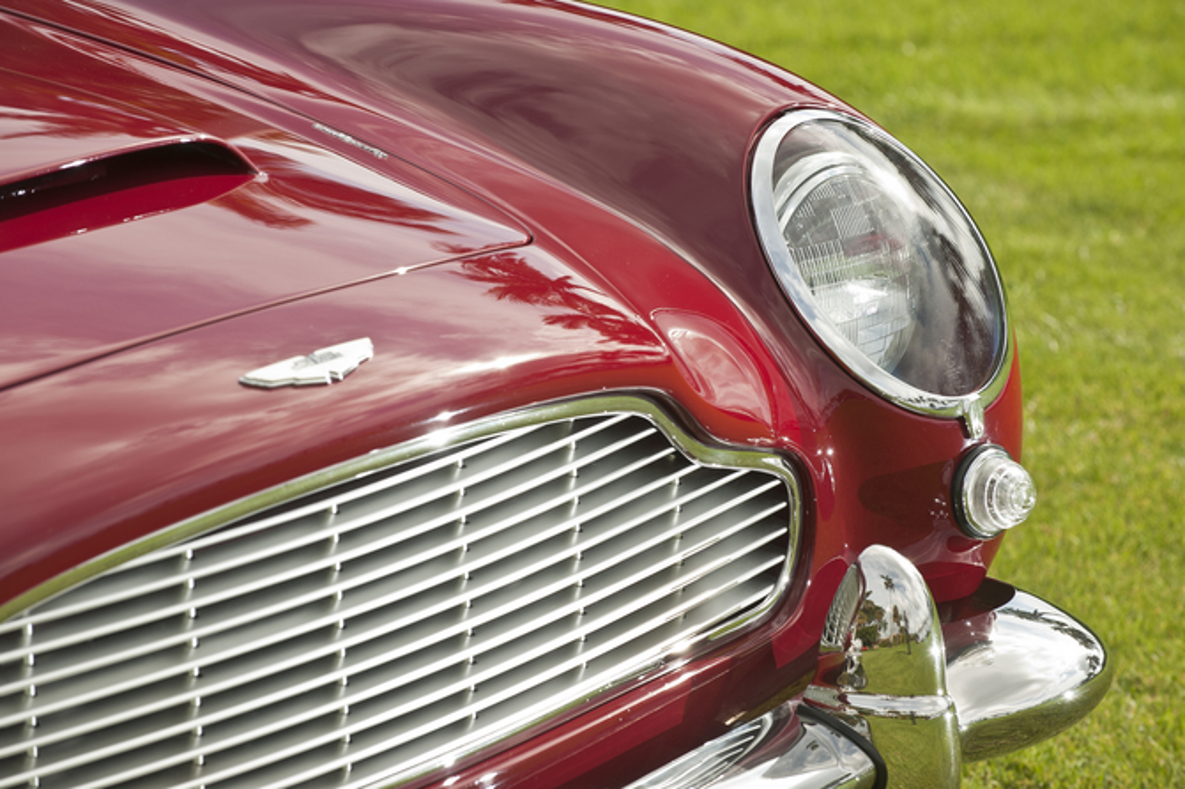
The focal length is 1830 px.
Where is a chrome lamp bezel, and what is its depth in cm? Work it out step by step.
Location: (821, 322)
Edge pixels: (761, 135), (980, 436)
Size in pixels = sqrt((980 - 761)**2 + (436 - 135)**2) = 372 px
True size ~ 26.2 cm
Distance = focal length * true size / size in pixels = 1830 * 26.2 / 372 = 128.9 cm
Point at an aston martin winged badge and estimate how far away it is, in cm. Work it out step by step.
Location: (313, 367)
Edge pixels: (239, 383), (374, 351)
Size in pixels = sqrt((374 - 239)**2 + (383 - 351)**2) = 139 px
True size ~ 7.9 cm
Distance = focal length * true size / size in pixels = 1830 * 7.9 / 139 = 104.0 cm
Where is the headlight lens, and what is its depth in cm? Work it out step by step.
Location: (879, 260)
Edge pixels: (780, 119), (975, 395)
Size in pixels = sqrt((975 - 780)**2 + (395 - 119)**2) = 338 px
True size ~ 24.2 cm
Distance = focal length * true size / size in pixels = 1830 * 24.2 / 338 = 131.0 cm
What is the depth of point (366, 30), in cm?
146.9
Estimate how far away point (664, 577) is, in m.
1.192
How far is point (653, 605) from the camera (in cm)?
119.4
